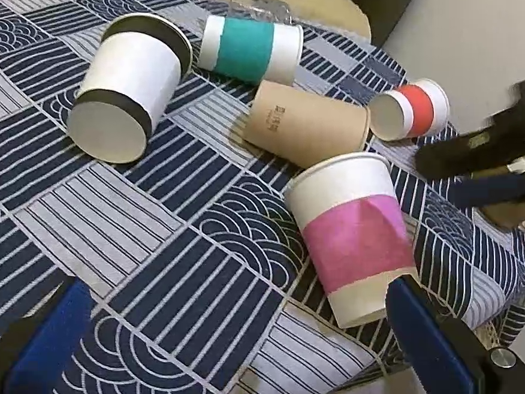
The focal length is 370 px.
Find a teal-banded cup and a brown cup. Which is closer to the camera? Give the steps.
Teal-banded cup: pixel (247, 50), depth ≈ 32.4 cm
Brown cup: pixel (307, 129), depth ≈ 26.5 cm
Comparison: 26.5 < 32.4
Closer: brown cup
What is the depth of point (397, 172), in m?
0.363
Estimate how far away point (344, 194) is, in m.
0.205
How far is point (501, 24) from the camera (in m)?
0.674
